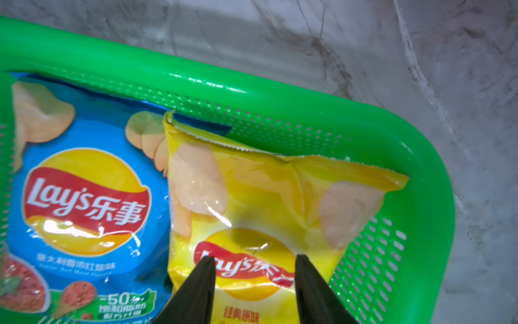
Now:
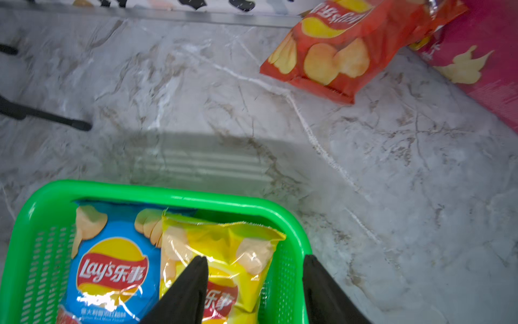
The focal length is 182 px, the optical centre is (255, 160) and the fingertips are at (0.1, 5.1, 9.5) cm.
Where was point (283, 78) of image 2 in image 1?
out of view
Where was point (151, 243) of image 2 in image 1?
[156, 169]
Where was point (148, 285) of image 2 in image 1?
[150, 233]
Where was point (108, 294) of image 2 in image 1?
[82, 237]
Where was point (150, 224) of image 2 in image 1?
[154, 137]
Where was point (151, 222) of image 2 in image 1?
[155, 134]
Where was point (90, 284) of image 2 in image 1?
[48, 217]
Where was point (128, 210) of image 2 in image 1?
[113, 108]
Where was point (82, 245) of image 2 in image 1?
[30, 152]
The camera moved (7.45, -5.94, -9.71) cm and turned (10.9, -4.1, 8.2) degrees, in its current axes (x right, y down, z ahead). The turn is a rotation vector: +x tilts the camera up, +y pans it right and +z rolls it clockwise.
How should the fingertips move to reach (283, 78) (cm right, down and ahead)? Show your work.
In image 1: out of view, so can't triangulate
Depth by eye ≈ 26.2 cm
Right of the camera ≈ 4.1 cm
Down from the camera ≈ -11.1 cm
Offset = (right, down, depth) - fingertips = (4.1, -11.1, 26.2) - (0.1, 5.1, 9.5) = (4.0, -16.2, 16.7) cm
Between the fingers? no
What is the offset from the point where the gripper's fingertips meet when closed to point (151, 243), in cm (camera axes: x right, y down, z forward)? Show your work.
In image 1: (156, 169)
Lens distortion: small, but non-square pixels can throw off triangulation
Depth by eye ≈ 24.1 cm
Right of the camera ≈ -13.8 cm
Down from the camera ≈ 10.3 cm
Offset = (right, down, depth) - fingertips = (-13.8, 10.3, 24.1) - (0.1, 5.1, 9.5) = (-13.9, 5.2, 14.6) cm
Between the fingers? no
